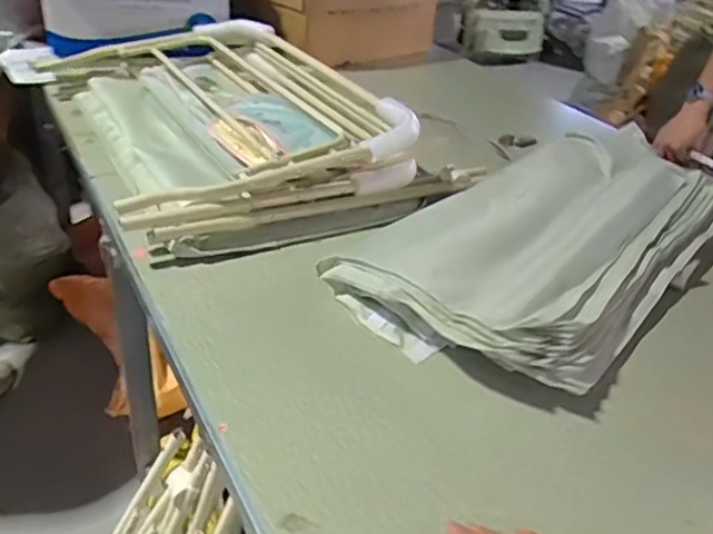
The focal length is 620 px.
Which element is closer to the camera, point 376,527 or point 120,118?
point 376,527

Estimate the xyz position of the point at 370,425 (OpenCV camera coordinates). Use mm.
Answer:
(15, 166, 655)

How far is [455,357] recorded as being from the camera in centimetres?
74.9

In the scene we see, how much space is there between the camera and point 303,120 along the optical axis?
41.43 inches

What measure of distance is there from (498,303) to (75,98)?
3.333 ft

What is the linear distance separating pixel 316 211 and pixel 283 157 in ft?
0.325

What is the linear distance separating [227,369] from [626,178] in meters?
0.807

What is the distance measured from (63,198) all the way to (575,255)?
167.5cm

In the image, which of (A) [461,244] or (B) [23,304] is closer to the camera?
(A) [461,244]

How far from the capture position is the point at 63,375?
1.782 metres

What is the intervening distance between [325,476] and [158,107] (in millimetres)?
895

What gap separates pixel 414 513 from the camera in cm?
56.7

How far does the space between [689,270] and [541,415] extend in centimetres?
43.2

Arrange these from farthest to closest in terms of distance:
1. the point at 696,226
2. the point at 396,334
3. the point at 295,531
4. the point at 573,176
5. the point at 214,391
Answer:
the point at 573,176 > the point at 696,226 > the point at 396,334 > the point at 214,391 > the point at 295,531

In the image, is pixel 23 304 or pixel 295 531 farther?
pixel 23 304

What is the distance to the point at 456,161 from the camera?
1486 millimetres

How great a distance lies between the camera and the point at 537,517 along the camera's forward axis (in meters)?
0.578

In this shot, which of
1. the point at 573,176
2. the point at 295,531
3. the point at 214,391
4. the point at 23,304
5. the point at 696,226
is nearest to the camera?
the point at 295,531

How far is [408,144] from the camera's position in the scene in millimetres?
1049

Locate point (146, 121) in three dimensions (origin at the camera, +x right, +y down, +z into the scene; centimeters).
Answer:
(-39.3, -27.2, 118.8)

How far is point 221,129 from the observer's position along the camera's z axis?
3.541ft

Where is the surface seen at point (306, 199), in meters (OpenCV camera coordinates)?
(-0.077, -0.104, 0.965)

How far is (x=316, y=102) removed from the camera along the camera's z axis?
51.96 inches
